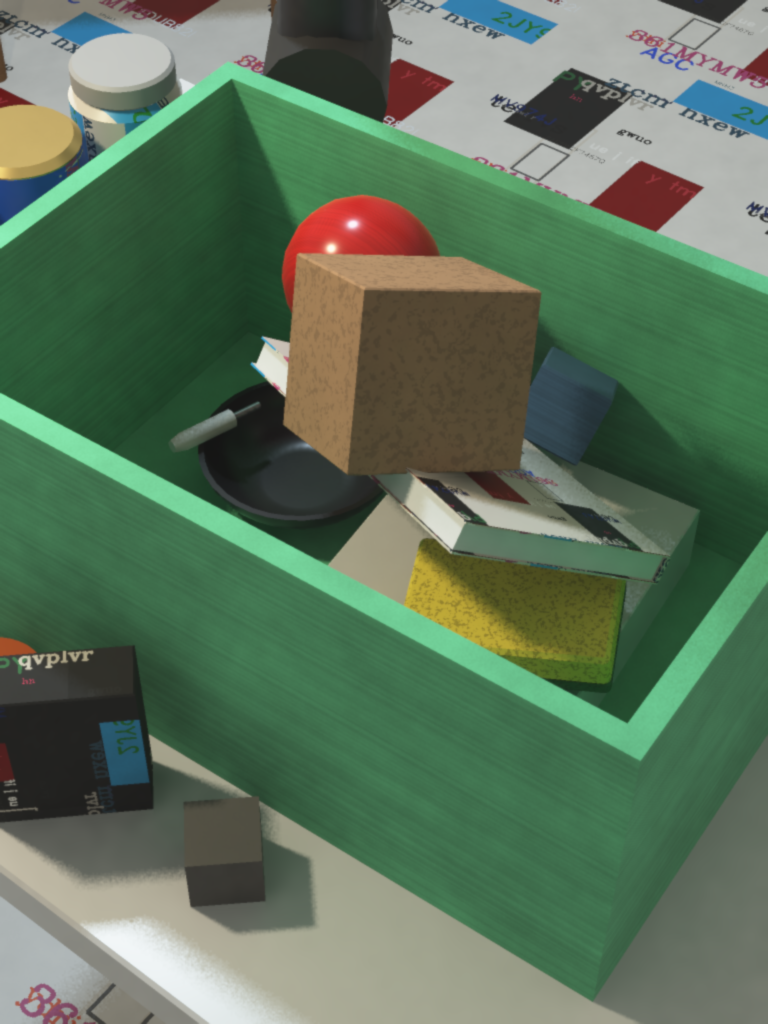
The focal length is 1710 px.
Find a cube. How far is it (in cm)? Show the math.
Location: (567, 405)
Edge pixels: (542, 448), (586, 365)
Size in the image = sqrt((586 - 542)^2 + (448 - 365)^2) = 94 px
Real size ≈ 4.7 cm
Depth = focal length * real size / size in the image = 1710 * 4.7 / 94 = 85.5 cm
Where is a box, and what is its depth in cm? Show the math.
Location: (410, 363)
Edge pixels: (289, 357), (530, 376)
Size in the image = sqrt((530 - 289)^2 + (376 - 357)^2) = 242 px
Real size ≈ 10.5 cm
Depth = focal length * real size / size in the image = 1710 * 10.5 / 242 = 74.2 cm
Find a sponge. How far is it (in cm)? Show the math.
Location: (524, 613)
Edge pixels: (407, 594), (618, 639)
Size in the image = sqrt((618 - 407)^2 + (639 - 594)^2) = 216 px
Real size ≈ 9.5 cm
Depth = focal length * real size / size in the image = 1710 * 9.5 / 216 = 75.2 cm
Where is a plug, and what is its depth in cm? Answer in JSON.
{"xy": [209, 428], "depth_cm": 87.4}
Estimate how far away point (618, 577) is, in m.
0.725
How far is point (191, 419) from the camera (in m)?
0.933
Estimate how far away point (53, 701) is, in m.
0.701
